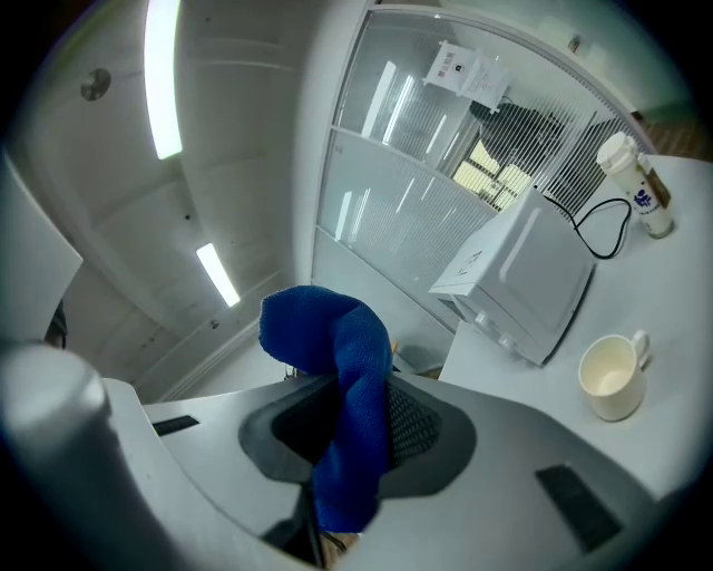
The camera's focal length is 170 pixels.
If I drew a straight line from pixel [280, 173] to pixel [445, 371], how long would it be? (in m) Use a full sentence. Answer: Measured in 3D, the distance from pixel [280, 173] to pixel [445, 371] is 2.481 metres.
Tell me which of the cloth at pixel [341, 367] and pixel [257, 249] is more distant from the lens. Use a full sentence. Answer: Measured from the camera, the farther of the cloth at pixel [341, 367] and pixel [257, 249] is pixel [257, 249].
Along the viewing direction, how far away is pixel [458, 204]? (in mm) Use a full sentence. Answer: From the viewpoint of this photo, pixel [458, 204] is 960 millimetres away.
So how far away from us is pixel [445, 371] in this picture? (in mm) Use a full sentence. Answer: The z-distance from the camera to pixel [445, 371] is 594 millimetres.
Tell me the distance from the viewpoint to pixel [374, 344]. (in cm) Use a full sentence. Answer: Pixel [374, 344] lies at roughly 9.8 centimetres from the camera.
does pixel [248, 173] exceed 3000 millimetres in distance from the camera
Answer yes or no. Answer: No
